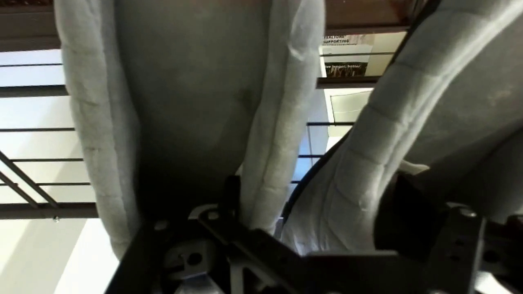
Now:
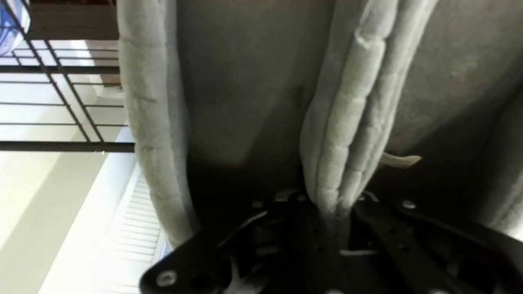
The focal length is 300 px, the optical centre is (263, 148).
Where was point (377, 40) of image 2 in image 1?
moved
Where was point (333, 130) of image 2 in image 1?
moved
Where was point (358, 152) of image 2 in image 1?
moved
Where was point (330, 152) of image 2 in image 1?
moved
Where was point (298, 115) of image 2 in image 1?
moved
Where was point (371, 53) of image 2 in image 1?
moved
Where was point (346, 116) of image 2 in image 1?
moved
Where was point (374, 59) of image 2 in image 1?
moved
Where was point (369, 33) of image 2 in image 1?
moved
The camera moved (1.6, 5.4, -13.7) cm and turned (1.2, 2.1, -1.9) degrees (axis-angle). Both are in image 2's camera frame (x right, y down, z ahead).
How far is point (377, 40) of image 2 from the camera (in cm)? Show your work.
In image 1: it moved, so can't triangulate
Depth ≈ 9.3 cm
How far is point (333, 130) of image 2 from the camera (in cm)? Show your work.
In image 1: it moved, so can't triangulate
Depth ≈ 10.7 cm
